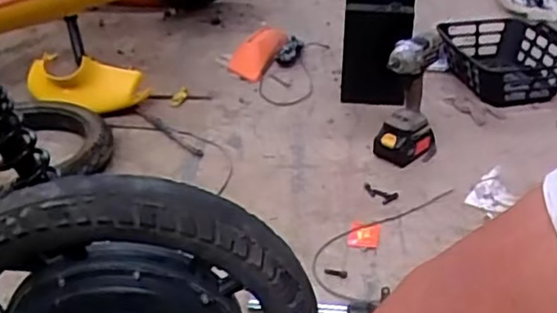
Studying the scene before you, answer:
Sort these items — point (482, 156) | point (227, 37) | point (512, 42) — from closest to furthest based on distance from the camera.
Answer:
point (482, 156) → point (512, 42) → point (227, 37)

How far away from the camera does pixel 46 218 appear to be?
20.42 inches

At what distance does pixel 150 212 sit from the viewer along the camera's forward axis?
52.4 cm

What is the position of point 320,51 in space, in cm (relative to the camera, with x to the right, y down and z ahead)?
(13.8, -34.7, 204.1)

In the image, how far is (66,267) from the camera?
567mm

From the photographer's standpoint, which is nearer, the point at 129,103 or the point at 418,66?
the point at 418,66

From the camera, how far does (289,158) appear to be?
4.439 feet

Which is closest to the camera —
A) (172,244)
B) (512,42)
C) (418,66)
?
(172,244)

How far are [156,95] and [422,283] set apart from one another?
1409 mm

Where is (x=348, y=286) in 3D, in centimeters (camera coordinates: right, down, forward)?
(11.3, 21.0, 99.9)

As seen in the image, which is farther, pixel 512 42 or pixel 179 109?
pixel 512 42

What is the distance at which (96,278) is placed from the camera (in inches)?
22.22

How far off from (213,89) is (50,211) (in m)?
1.152

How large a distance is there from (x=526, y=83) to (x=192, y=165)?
2.958ft

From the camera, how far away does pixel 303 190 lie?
1250 mm

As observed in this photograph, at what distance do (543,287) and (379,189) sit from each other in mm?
1034

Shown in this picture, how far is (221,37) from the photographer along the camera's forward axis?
224.3 cm

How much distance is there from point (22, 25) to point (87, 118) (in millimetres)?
508

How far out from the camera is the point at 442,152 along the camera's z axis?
1401 millimetres

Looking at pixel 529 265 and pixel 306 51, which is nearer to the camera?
pixel 529 265

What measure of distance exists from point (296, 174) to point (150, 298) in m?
0.752

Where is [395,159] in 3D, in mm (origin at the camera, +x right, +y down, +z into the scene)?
(251, 7, 1319)

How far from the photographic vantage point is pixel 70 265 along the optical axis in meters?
0.567
